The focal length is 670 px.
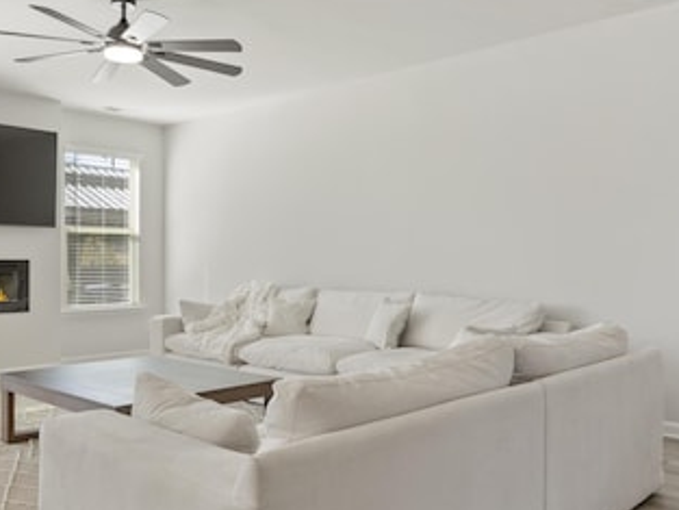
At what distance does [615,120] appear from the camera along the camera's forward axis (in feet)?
14.2

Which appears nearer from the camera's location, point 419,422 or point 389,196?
point 419,422

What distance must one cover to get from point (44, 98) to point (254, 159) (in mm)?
2055

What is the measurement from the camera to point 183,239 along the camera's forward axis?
7.61m

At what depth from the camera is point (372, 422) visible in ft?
5.46

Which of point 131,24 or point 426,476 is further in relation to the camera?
point 131,24

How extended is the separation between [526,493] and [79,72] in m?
5.05

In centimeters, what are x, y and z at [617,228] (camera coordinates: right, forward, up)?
(179, 431, 16)

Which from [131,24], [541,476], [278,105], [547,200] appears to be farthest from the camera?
[278,105]

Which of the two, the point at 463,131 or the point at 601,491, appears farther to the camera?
the point at 463,131

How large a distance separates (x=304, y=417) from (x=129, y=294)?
21.3ft

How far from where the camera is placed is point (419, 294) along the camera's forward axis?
205 inches

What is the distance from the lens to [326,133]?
613 cm

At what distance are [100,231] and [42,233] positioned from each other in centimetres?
79

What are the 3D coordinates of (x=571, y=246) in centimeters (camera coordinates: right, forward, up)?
(157, 450, 5)

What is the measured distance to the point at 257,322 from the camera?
18.4ft

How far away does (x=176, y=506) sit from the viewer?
1470 millimetres

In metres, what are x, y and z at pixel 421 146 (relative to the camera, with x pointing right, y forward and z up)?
(0.66, 5.35, 0.85)

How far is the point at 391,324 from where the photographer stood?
4900 mm

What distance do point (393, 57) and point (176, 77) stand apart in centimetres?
178

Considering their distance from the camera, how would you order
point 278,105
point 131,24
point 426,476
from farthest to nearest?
point 278,105 > point 131,24 > point 426,476

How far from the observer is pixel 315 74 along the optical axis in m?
5.73

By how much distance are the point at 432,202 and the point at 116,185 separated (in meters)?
3.93
